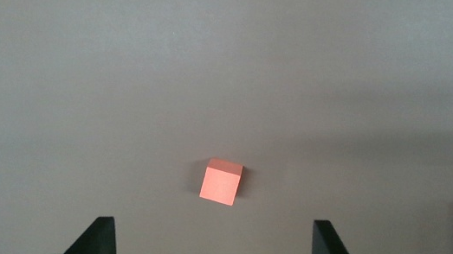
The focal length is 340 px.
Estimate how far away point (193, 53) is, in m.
0.623
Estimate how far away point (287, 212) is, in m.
0.660
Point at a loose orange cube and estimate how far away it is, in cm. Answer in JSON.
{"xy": [221, 181], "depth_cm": 59.9}
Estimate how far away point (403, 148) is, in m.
0.621
